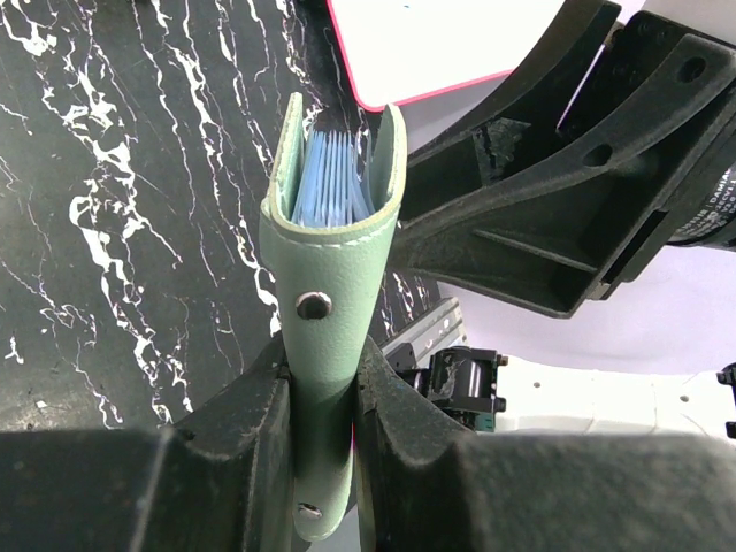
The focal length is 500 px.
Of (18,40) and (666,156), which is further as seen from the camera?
(18,40)

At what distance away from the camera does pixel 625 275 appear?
200 millimetres

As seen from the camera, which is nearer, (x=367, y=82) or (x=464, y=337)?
(x=367, y=82)

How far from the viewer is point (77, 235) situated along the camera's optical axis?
308 millimetres

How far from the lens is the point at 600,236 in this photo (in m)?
0.19

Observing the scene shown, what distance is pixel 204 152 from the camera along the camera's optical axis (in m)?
0.41

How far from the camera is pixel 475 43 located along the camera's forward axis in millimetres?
613

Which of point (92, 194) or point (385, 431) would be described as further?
point (92, 194)

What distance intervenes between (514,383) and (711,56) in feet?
1.24

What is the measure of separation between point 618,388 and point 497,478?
49.2cm

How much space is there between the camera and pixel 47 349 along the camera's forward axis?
11.11 inches

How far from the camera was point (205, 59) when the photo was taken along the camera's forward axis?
16.88 inches

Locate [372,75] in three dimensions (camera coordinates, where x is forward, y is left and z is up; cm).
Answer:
(59.5, -0.4, 23.9)

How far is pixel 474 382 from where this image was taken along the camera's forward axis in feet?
1.62

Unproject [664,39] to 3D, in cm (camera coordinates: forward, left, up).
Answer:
(17.2, -9.8, 7.9)

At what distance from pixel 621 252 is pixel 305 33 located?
49.2 cm

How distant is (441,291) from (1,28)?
0.65m

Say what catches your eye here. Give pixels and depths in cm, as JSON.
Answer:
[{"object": "metal snap stud", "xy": [314, 305], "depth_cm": 9.2}, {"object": "card holder", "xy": [331, 265], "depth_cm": 8.7}]
